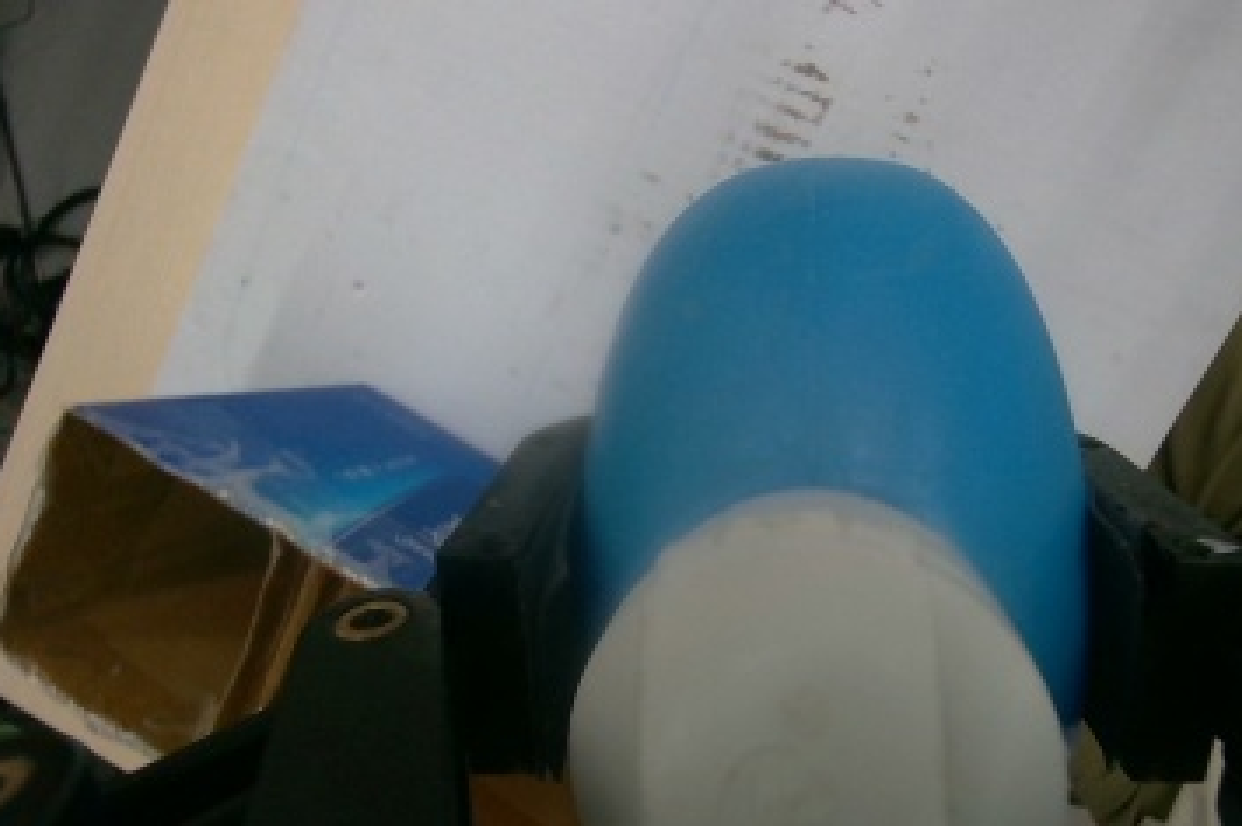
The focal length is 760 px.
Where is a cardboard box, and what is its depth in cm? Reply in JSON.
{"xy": [239, 505], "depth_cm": 25.2}
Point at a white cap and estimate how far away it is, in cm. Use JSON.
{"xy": [816, 701], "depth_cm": 5.5}
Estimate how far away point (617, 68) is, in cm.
38.6
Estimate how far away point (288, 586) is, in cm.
27.4
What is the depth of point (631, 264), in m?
0.40
